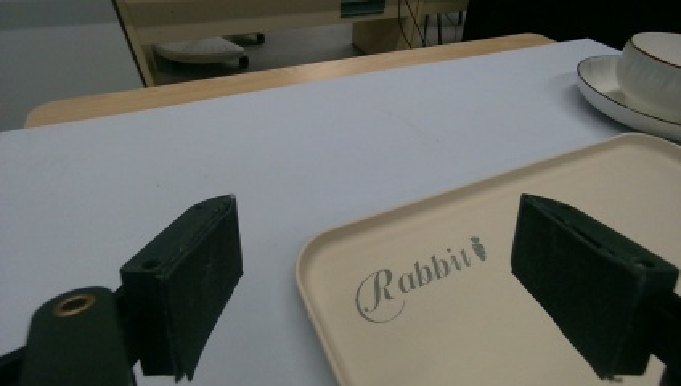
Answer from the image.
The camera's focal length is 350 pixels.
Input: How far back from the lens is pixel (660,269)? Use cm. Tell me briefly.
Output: Looking through the camera, pixel (660,269) is about 6.3 cm away.
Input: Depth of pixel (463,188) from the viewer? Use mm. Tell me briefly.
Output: The camera sees pixel (463,188) at a depth of 269 mm.
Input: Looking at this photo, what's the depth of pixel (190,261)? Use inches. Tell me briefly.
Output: Along the camera's viewing axis, pixel (190,261) is 2.7 in out.
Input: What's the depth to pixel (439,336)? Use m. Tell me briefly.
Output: In this image, the depth of pixel (439,336) is roughly 0.190 m.
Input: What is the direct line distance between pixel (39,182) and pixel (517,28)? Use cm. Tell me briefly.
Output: The distance from pixel (39,182) to pixel (517,28) is 130.6 cm.
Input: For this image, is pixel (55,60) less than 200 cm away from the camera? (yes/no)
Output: yes
